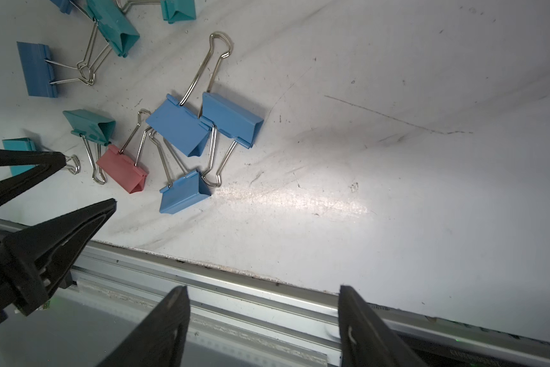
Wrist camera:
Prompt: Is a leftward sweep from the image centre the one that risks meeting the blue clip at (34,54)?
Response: yes

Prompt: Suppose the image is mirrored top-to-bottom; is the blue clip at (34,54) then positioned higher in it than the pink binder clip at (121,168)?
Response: no

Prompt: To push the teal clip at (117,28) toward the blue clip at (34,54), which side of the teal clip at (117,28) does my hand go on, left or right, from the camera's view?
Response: right

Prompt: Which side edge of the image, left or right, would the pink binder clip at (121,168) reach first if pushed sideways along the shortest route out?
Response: left

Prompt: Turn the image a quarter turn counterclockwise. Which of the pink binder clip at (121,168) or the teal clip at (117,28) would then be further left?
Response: the teal clip

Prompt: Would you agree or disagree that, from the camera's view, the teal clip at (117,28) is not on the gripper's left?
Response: disagree

